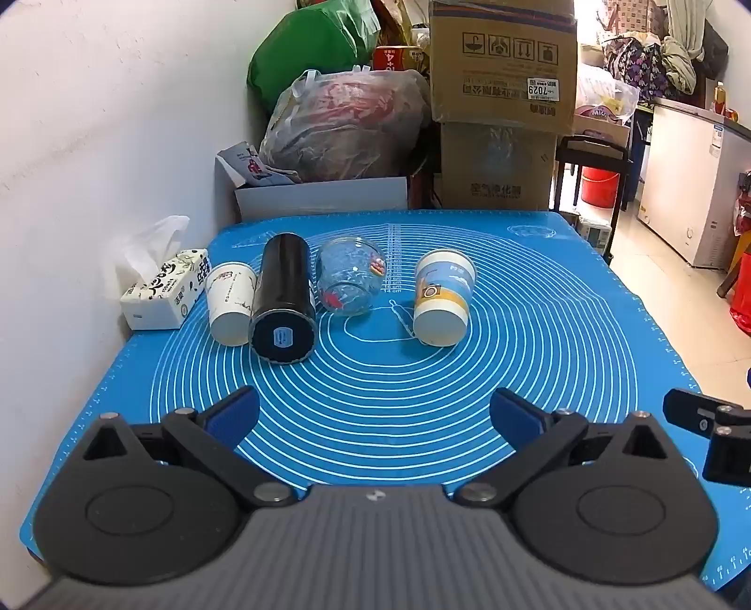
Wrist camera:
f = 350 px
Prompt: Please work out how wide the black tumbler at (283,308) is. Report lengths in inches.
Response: 2.2

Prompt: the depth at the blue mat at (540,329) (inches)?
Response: 14.0

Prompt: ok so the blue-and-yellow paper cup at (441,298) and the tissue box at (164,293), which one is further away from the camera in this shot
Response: tissue box

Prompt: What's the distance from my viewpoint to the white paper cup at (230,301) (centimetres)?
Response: 34.5

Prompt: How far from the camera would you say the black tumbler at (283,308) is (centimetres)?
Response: 31.0

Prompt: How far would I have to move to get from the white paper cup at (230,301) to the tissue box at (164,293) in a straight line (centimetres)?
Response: 10.9

